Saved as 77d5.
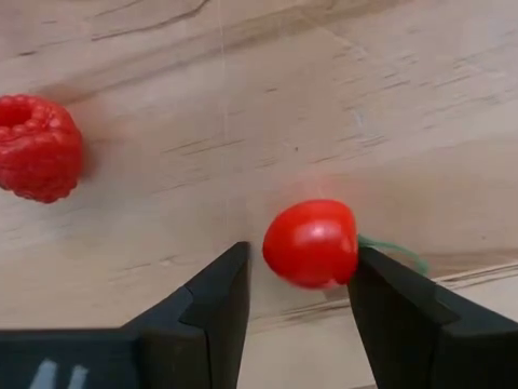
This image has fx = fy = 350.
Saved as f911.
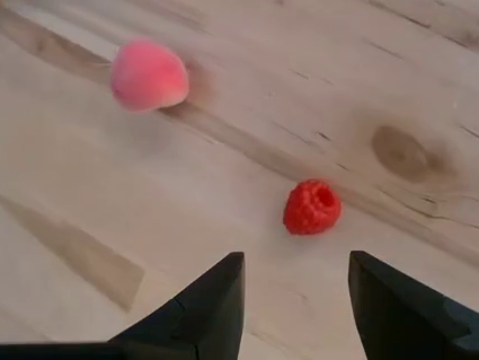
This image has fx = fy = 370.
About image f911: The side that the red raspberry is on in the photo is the right.
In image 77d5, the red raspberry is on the left.
